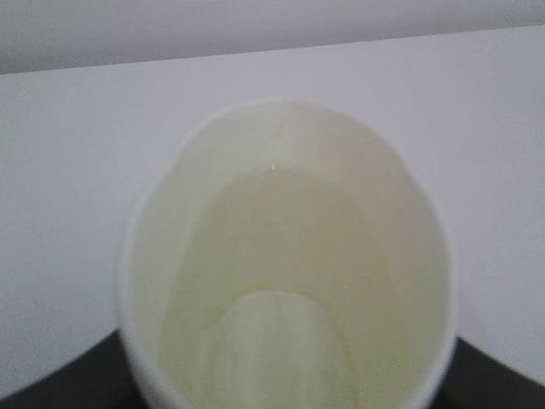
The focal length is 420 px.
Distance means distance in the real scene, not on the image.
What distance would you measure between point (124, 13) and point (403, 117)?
0.22m

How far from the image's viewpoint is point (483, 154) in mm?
228

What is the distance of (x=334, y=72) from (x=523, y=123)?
126 millimetres

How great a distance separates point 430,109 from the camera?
0.866 ft

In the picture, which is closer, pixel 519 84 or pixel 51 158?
pixel 51 158

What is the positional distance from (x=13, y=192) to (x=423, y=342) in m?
0.20

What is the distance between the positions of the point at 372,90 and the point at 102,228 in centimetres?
19.2

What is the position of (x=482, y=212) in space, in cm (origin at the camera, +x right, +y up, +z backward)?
(9.7, -1.0, -19.5)

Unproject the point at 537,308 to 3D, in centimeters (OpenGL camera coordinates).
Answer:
(9.8, -4.4, -15.7)

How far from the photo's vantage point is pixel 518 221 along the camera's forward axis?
0.19 m

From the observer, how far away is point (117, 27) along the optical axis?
0.32 meters

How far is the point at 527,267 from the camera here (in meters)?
0.17

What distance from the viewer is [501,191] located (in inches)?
8.10

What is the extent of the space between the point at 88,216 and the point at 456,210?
170mm

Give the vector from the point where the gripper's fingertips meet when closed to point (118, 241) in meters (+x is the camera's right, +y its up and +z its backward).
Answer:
(-0.069, 0.013, -0.062)

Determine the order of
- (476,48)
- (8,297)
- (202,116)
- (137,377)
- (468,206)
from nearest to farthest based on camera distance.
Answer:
1. (137,377)
2. (8,297)
3. (468,206)
4. (202,116)
5. (476,48)

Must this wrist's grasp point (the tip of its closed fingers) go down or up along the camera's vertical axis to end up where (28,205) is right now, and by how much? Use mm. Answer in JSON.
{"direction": "up", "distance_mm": 28}

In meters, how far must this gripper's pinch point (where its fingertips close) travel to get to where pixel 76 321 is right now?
0.08

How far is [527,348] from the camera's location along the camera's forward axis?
0.474 feet

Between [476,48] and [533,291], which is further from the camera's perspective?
[476,48]

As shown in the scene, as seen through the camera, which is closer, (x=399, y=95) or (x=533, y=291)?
(x=533, y=291)

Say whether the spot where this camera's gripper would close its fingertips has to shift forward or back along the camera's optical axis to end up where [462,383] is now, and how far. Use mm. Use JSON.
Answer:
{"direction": "back", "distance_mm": 54}

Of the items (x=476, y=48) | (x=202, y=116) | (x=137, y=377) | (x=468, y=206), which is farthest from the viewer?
(x=476, y=48)

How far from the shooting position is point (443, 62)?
0.31 m

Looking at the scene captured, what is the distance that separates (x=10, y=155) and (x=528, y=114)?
302mm

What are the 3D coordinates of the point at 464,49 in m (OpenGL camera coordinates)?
(0.150, 0.110, -0.331)

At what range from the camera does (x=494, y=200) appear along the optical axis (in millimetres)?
201
